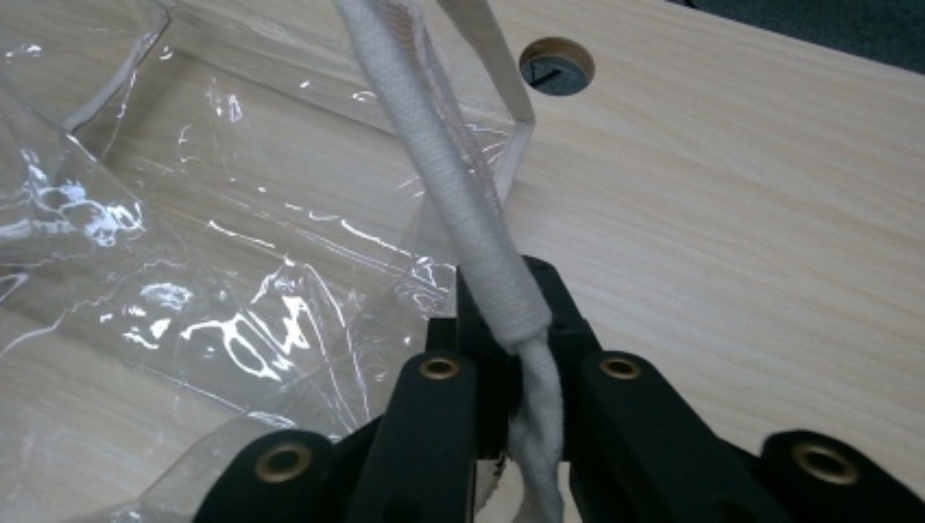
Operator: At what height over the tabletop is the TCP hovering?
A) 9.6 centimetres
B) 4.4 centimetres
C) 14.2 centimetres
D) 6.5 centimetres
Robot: C
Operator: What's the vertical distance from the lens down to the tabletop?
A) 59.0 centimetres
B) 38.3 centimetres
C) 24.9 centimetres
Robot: C
